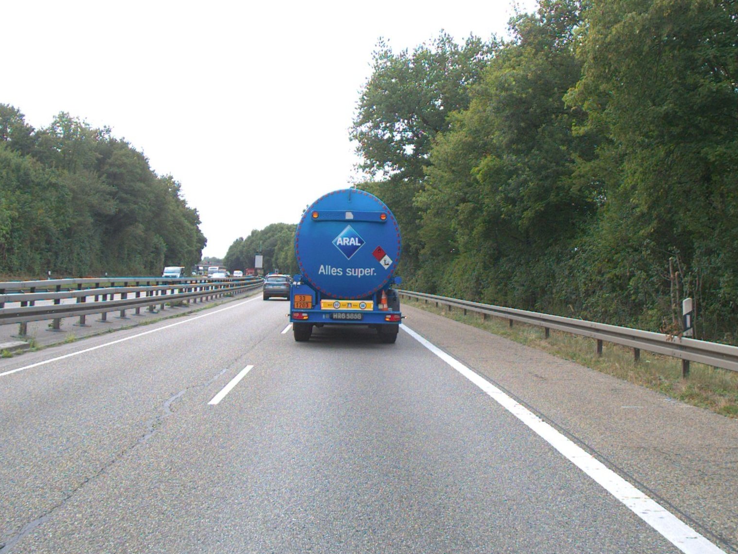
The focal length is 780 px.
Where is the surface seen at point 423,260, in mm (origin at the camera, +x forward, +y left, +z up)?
(68589, -4797, 1379)

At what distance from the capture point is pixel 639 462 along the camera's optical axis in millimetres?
6524

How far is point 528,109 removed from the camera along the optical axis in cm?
2939

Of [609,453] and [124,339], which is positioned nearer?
[609,453]

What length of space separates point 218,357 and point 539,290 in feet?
63.5

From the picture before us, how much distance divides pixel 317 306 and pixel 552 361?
5.05 meters

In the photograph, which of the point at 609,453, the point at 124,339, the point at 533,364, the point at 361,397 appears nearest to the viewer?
the point at 609,453

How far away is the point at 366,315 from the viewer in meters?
16.3

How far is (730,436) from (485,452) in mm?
2724

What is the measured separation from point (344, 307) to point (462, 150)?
18.9 metres

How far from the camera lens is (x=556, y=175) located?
27.6 metres

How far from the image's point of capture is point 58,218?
210 feet

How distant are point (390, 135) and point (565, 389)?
149 ft

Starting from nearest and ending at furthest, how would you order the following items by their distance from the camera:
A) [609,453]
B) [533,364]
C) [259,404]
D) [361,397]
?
[609,453] < [259,404] < [361,397] < [533,364]

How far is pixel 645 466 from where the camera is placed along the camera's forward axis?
636 cm

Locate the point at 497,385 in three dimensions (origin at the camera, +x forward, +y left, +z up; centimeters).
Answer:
(1141, -187, -151)

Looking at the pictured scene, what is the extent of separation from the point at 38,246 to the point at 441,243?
3340cm

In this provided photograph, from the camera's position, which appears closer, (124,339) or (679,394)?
(679,394)

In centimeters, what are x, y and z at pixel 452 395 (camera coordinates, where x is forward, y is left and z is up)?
(1032, -110, -149)

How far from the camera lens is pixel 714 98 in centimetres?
1604

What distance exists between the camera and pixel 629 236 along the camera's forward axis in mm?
21381

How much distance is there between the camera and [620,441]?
24.3 feet
